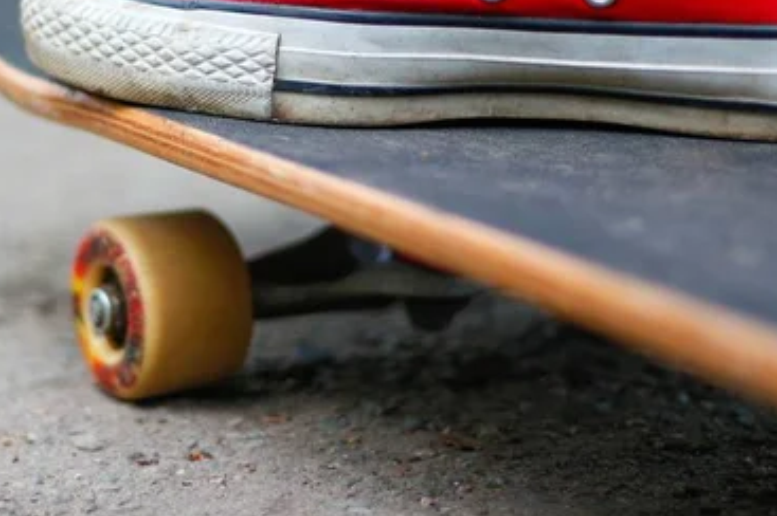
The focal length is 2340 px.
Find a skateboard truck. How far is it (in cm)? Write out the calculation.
Location: (217, 297)
Edges: (77, 309), (471, 284)
Apparent span = sqrt((471 - 77)**2 + (309 - 284)**2) = 395 px
Actual span ~ 11.8 cm
Depth = focal length * actual span / apparent span = 2340 * 11.8 / 395 = 69.9 cm
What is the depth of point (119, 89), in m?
0.656
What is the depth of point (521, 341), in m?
0.784
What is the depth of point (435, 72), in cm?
63.8
